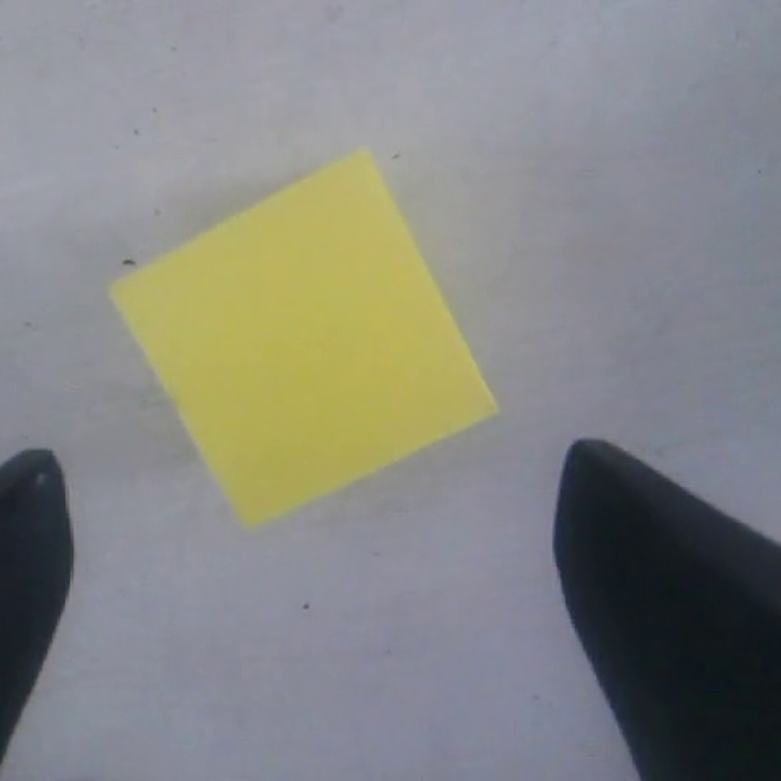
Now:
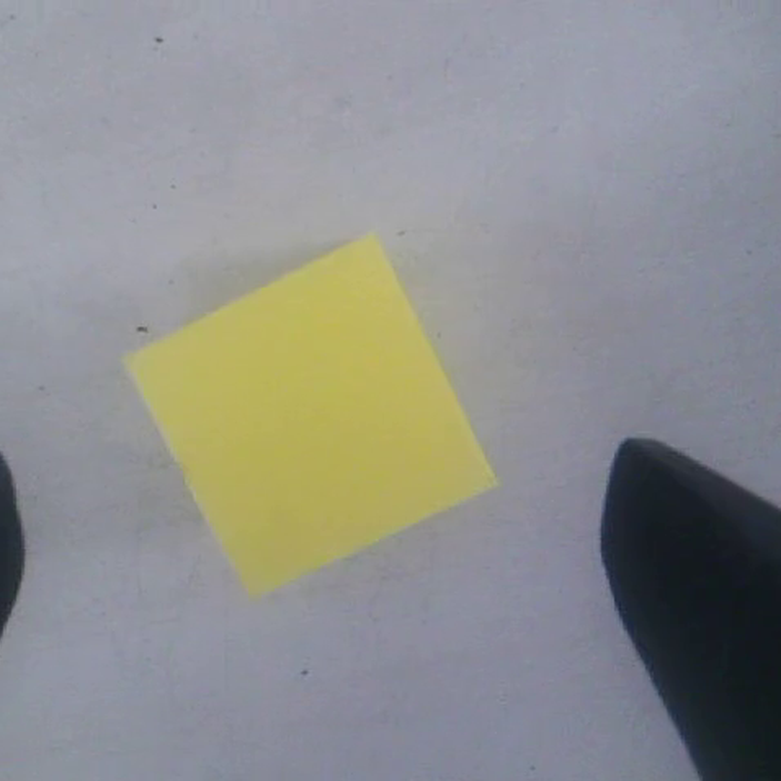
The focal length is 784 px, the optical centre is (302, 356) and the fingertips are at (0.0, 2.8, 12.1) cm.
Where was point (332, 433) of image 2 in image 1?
[325, 362]
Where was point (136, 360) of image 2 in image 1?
[123, 293]
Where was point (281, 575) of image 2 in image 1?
[277, 504]
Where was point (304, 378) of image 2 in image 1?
[295, 304]
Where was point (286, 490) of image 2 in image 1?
[280, 420]
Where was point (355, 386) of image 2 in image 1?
[348, 312]
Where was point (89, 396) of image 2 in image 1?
[77, 332]
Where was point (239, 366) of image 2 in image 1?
[227, 292]
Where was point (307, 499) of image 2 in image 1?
[300, 428]
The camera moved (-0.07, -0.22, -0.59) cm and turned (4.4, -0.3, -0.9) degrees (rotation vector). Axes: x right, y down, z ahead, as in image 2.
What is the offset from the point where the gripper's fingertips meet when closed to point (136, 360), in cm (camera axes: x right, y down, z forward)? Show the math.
In image 1: (123, 293)
Lens distortion: small
With the camera's turn undone = (123, 293) rotated by (-4.4, 0.3, 0.9) degrees = (128, 351)
Disparity in y = 351 - 360 = -9 px, too small to triangulate
Depth ≈ 16.7 cm
Right of the camera = (x - centre x) × depth / focal length = (136 - 302) × 16.7 / 784 = -3.5 cm
Down from the camera = (y - centre y) × depth / focal length = (360 - 356) × 16.7 / 784 = 0.1 cm
From the fingertips = (right, down, depth) - fingertips = (-3.5, 0.1, 16.7) - (0.0, 2.8, 12.1) = (-3.5, -2.7, 4.6) cm
Between the fingers? no
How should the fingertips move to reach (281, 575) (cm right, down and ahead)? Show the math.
In image 1: (277, 504)
Lens distortion: small
With the camera's turn undone = (277, 504) rotated by (-4.4, 0.3, 0.9) degrees = (278, 567)
Disparity in y = 567 - 575 = -8 px, too small to triangulate
Depth ≈ 16.8 cm
Right of the camera = (x - centre x) × depth / focal length = (281 - 302) × 16.8 / 784 = -0.5 cm
Down from the camera = (y - centre y) × depth / focal length = (575 - 356) × 16.8 / 784 = 4.7 cm
From the fingertips = (right, down, depth) - fingertips = (-0.5, 4.7, 16.8) - (0.0, 2.8, 12.1) = (-0.5, 1.9, 4.7) cm
Between the fingers? no
